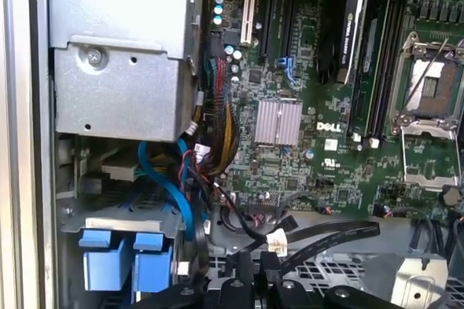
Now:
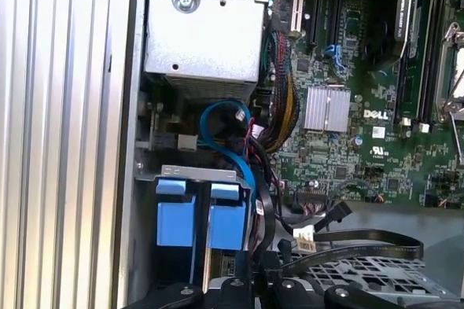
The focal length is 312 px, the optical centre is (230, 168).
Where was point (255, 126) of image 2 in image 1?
[200, 147]
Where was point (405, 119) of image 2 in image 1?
[355, 135]
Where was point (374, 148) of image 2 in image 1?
[326, 161]
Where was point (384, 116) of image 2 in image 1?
[337, 129]
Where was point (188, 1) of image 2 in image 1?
[97, 57]
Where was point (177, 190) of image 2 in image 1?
[100, 244]
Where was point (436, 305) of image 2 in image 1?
out of view
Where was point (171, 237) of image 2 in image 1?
[99, 282]
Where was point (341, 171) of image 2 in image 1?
[292, 182]
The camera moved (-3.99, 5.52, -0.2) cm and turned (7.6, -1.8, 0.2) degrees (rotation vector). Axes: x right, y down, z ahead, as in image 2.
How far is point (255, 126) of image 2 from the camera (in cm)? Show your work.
Match in image 1: (200, 147)
Lens distortion: small
Corrected for the turn = (200, 147) rotated by (-7.6, 1.8, -0.2) degrees = (210, 189)
Shift in y = 189 − 126 = 63 px
Pixels from centre = 189 − 168 = 21 px
Depth = (focal length × move down − pixels from centre × move ahead) / shift = (312 × 5.52 − 21 × (-0.2)) / 63 = (1722.24 − (-4.2)) / 63 = 1726.44 / 63 = 27.4 cm
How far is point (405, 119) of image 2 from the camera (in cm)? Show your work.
Match in image 1: (355, 135)
Lens distortion: small
Corrected for the turn = (355, 135) rotated by (-7.6, 1.8, -0.2) degrees = (366, 176)
Shift in y = 176 − 119 = 57 px
Pixels from centre = 176 − 168 = 8 px
Depth = (focal length × move down − pixels from centre × move ahead) / shift = (312 × 5.52 − 8 × (-0.2)) / 57 = (1722.24 − (-1.6)) / 57 = 1723.84 / 57 = 30.2 cm
